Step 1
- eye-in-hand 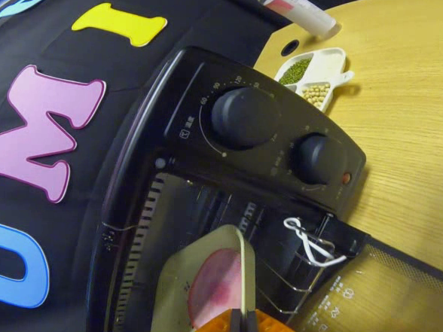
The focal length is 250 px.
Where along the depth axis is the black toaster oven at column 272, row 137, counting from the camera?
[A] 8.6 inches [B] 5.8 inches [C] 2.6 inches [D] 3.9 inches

[B]

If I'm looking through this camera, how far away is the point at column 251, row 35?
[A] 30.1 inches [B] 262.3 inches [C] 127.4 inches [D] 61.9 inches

[A]

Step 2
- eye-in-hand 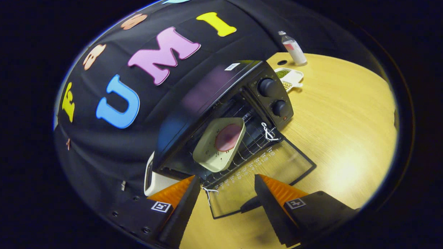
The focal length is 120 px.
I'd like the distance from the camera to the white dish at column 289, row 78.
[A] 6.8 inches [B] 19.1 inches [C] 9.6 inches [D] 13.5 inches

[D]

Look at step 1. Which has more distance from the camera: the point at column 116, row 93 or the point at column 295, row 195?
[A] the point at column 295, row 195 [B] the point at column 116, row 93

[B]

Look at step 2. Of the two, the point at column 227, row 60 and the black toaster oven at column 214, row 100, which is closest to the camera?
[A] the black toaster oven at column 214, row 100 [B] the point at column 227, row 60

[A]

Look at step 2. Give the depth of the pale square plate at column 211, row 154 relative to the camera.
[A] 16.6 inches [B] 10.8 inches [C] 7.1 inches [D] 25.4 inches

[B]

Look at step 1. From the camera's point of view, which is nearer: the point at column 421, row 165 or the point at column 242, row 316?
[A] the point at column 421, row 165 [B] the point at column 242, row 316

[B]

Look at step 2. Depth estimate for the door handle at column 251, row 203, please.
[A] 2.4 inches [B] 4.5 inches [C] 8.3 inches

[C]

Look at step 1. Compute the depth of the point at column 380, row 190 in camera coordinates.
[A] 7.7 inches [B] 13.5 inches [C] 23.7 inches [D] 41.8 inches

[A]

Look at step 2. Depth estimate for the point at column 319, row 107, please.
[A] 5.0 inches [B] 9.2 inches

[B]

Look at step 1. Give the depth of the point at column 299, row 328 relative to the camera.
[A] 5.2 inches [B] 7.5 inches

[B]

